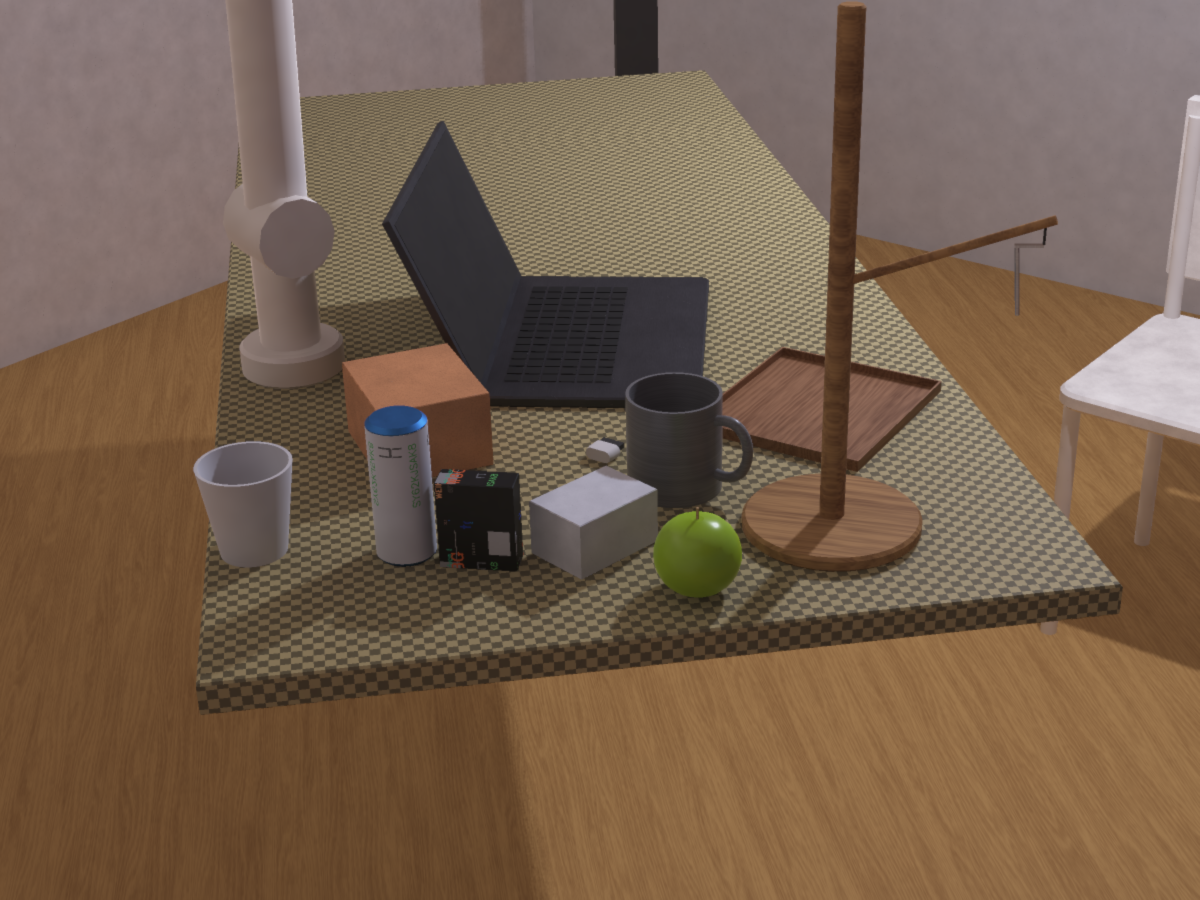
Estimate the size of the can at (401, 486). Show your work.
Physical span ~ 14.0 cm
Edges: (394, 406), (408, 566)
Span in pixels = sqrt((408 - 394)**2 + (566 - 406)**2) = 161 px
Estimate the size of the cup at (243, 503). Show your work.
Physical span ~ 11.2 cm
Edges: (243, 442), (243, 566)
Span in pixels = 566 - 442 = 124 px
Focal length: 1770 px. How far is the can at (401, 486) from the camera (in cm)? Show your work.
Depth = focal length * physical span / span in pixels = 1770 * 14.0 / 161 = 153.9 cm
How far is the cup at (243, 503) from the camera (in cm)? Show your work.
Depth = focal length * physical span / span in pixels = 1770 * 11.2 / 124 = 159.9 cm
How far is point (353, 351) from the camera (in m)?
1.960
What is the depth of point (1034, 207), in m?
4.462
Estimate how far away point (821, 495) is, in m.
1.566
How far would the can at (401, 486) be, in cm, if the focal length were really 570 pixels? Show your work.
Depth = focal length * physical span / span in pixels = 570 * 14.0 / 161 = 49.6 cm
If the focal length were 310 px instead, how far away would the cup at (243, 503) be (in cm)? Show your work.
Depth = focal length * physical span / span in pixels = 310 * 11.2 / 124 = 28.0 cm
